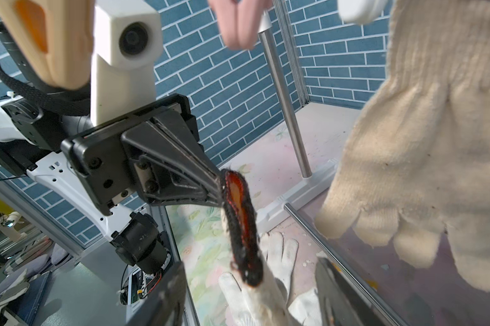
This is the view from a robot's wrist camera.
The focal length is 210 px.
Measured only along the gripper's pointing direction, how far away from the fingertips is the white glove at pixel <281, 261>? I need it in centimetres. Answer: 21.7 cm.
What lateral correction lines the TCP up with the white glove at pixel <281, 261>? I need it in centimetres. Answer: Right by 6.8 cm.
